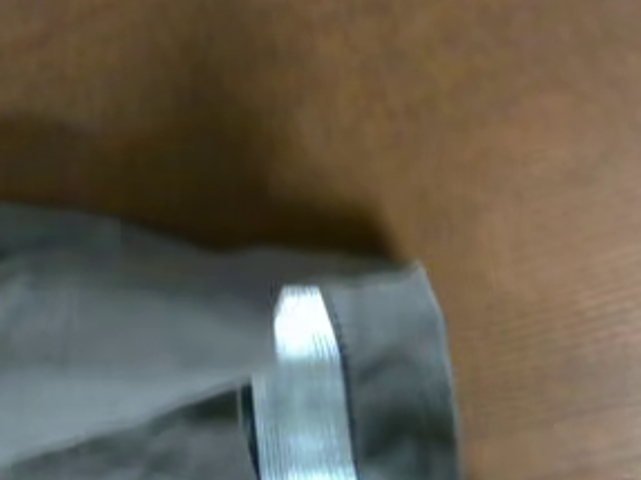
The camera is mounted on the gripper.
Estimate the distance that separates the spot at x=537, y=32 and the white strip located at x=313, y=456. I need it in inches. It's about 4.8 inches.
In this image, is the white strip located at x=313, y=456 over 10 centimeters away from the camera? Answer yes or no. Yes.
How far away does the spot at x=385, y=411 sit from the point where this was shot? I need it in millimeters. 193 millimeters from the camera.
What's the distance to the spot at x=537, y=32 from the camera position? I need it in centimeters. Estimated at 18.0 centimeters.
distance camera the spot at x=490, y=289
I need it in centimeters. Roughly 19.3 centimeters.
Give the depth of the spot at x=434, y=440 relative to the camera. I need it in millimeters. 192 millimeters.
